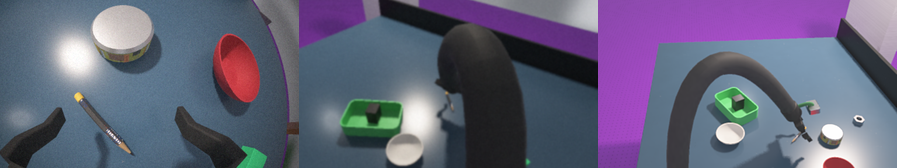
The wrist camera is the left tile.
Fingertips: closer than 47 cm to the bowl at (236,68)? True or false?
true

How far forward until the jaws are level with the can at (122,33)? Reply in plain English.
To be level with the can at (122,33), the gripper must still advance 6.9 cm.

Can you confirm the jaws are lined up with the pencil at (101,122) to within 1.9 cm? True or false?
false

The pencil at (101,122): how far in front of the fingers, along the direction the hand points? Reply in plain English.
Along the gripper's pointing direction, the pencil at (101,122) lies ahead of the fingertips by 2.8 cm.

